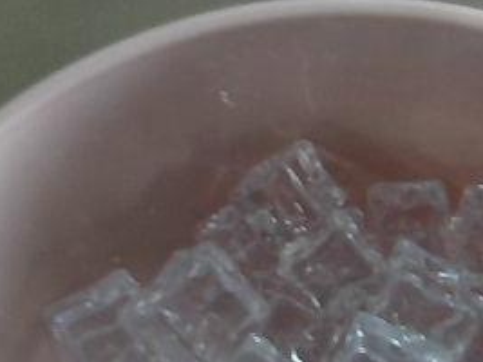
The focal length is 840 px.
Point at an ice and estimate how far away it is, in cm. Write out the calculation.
Pixel: (409, 209)
Edges: (366, 217), (447, 217)
Apparent size = 447 - 366 = 81 px
Real size ≈ 1.9 cm
Depth = focal length * real size / apparent size = 840 * 1.9 / 81 = 19.7 cm
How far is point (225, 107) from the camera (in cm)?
17.6
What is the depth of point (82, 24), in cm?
25.0
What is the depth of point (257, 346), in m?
0.191
